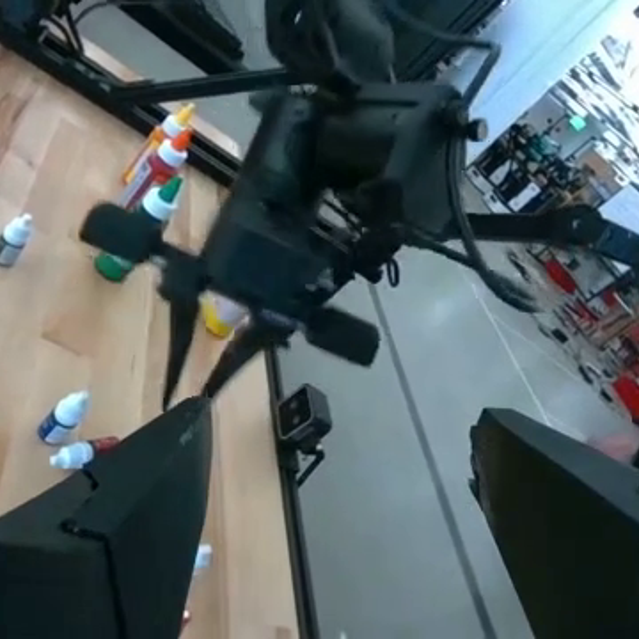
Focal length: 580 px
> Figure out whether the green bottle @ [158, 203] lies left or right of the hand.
Left.
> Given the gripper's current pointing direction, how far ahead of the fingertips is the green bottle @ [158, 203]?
38.9 cm forward.
